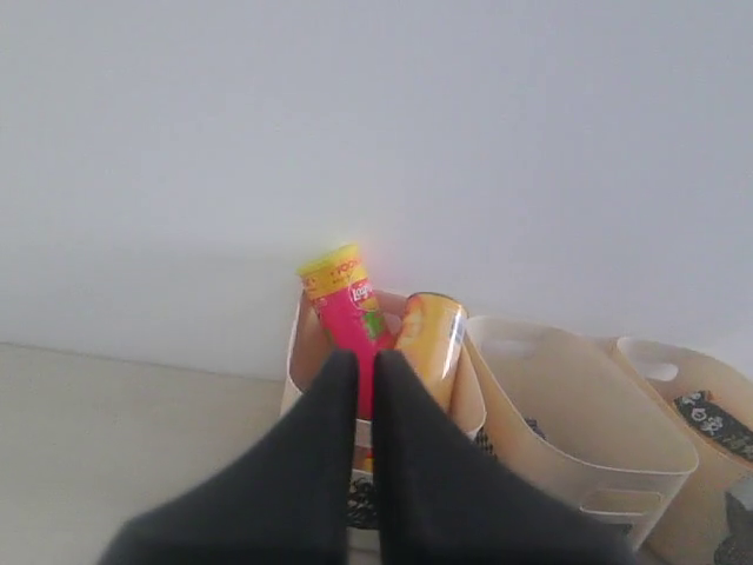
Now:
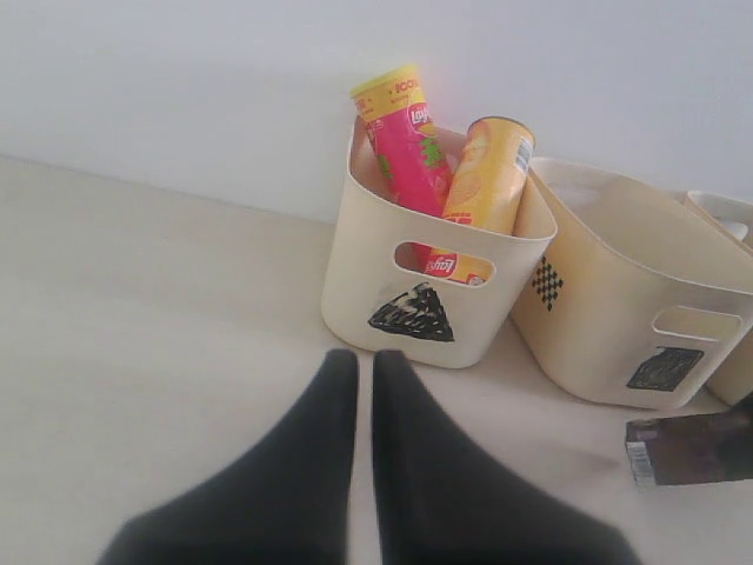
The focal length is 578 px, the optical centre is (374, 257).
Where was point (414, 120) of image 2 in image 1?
[356, 297]
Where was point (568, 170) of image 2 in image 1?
[504, 327]
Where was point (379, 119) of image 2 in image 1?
[323, 297]
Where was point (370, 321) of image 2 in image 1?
hidden
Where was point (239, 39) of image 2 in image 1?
[191, 225]
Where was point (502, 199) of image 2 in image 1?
[438, 376]
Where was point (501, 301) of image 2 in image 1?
hidden
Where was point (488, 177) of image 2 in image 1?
[424, 355]
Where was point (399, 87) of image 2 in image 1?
[340, 268]
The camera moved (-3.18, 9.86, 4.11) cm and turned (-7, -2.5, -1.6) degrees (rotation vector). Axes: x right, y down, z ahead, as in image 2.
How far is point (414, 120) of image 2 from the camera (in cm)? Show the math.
Same point in image 1: (356, 297)
Lens distortion: small
With the camera's turn undone = (356, 297) rotated by (7, 2.5, 1.6) degrees = (381, 226)
Disparity in y = 226 - 120 = 106 px
Pixels from centre = 226 - 257 = -31 px
Depth = (focal length × move down - pixels from centre × move ahead) / disparity = (578 × 9.86 - (-31) × 4.11) / 106 = (5699.08 - (-127.41)) / 106 = 5826.49 / 106 = 55.0 cm
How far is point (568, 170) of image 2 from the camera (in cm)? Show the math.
Same point in image 1: (504, 327)
Lens distortion: small
With the camera's turn undone = (504, 327) rotated by (7, 2.5, 1.6) degrees = (529, 260)
Disparity in y = 260 - 170 = 90 px
Pixels from centre = 260 - 257 = 3 px
Depth = (focal length × move down - pixels from centre × move ahead) / disparity = (578 × 9.86 - 3 × 4.11) / 90 = (5699.08 - 12.33) / 90 = 5686.75 / 90 = 63.2 cm
